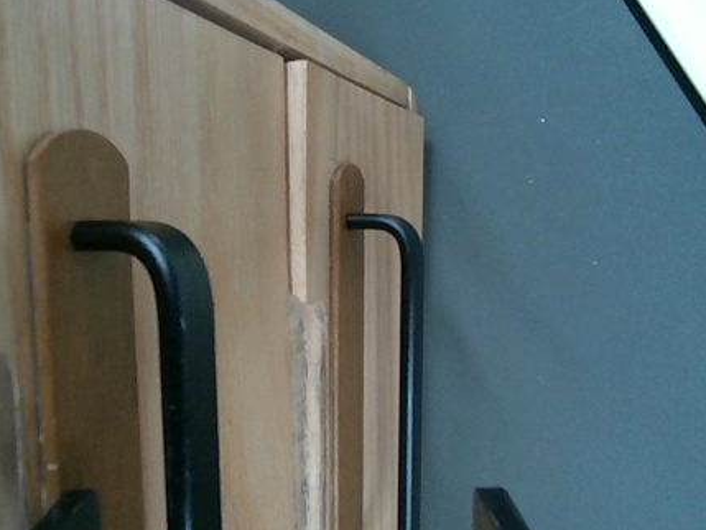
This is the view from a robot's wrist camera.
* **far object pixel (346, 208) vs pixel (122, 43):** Pixel (346, 208).
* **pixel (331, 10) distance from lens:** 41.9 cm.
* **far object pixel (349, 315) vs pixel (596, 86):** Pixel (596, 86).
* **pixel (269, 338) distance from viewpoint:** 23.7 cm.
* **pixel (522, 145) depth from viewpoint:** 37.7 cm.
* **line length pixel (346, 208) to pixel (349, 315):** 4.8 cm.
